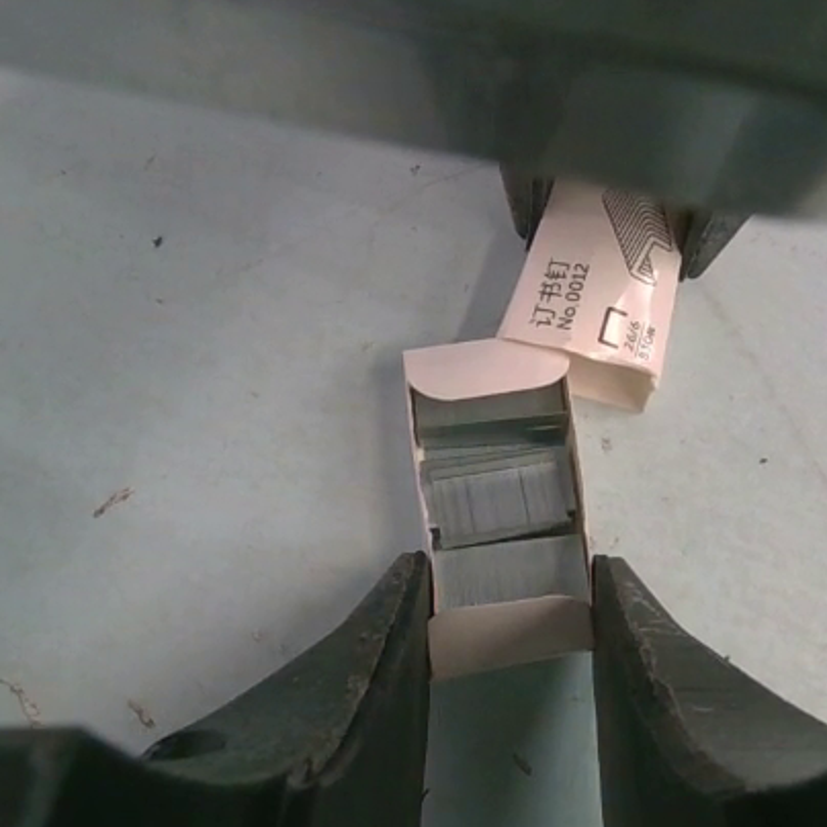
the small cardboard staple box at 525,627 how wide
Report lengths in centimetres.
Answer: 2.7
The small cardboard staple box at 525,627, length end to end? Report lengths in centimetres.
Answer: 5.4
